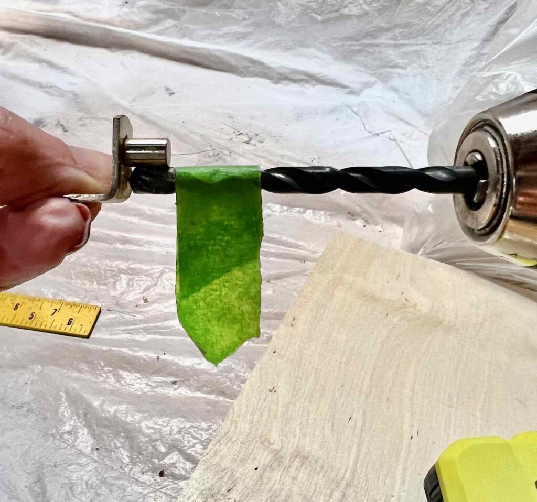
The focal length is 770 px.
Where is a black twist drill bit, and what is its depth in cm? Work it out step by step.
Pixel: (334, 179)
Opposite edges: (130, 182), (479, 179)
Apparent size = sqrt((479 - 130)**2 + (182 - 179)**2) = 349 px
Actual size ~ 7.5 cm
Distance from the camera = focal length * actual size / apparent size = 770 * 7.5 / 349 = 16.5 cm
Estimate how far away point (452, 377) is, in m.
0.229
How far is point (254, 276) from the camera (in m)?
0.184
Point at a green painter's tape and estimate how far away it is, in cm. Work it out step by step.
Pixel: (219, 255)
Opposite edges: (217, 167), (217, 363)
Apparent size = 363 - 167 = 196 px
Actual size ~ 4.6 cm
Distance from the camera = focal length * actual size / apparent size = 770 * 4.6 / 196 = 18.1 cm
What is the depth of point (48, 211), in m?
0.178
